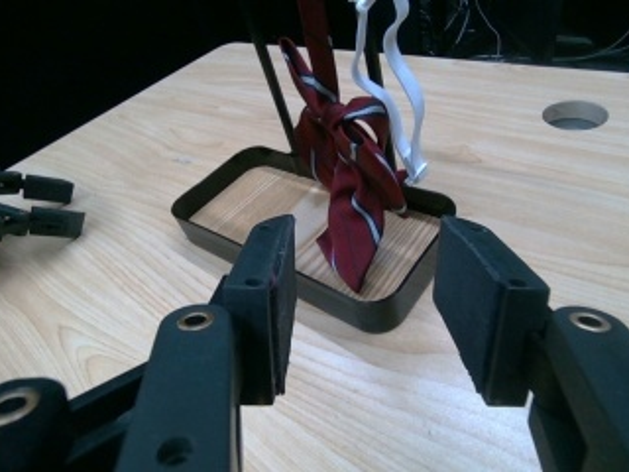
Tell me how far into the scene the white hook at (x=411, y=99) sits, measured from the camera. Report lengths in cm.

Maybe 20.5 centimeters.

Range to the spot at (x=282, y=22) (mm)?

Close to 1461 millimeters.

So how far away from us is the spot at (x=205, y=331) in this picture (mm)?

Roughly 68 millimeters from the viewpoint.

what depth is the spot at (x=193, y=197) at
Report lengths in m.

It's roughly 0.348 meters from the lens.

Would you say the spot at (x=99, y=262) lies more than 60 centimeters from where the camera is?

no

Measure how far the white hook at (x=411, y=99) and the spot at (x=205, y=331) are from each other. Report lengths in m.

Roughly 0.172 meters in a straight line.

